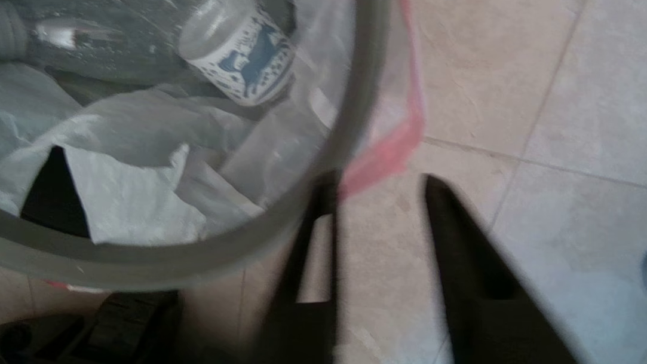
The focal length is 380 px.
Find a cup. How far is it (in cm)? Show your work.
Pixel: (240, 44)
Opposite edges: (210, 82), (267, 13)
Apparent size = √((267 - 210)² + (82 - 13)²) = 89 px
Actual size ≈ 5.9 cm
Distance = focal length × actual size / apparent size = 380 × 5.9 / 89 = 25.2 cm
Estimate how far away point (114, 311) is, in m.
0.446
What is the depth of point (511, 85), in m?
0.407
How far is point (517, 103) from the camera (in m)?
0.415
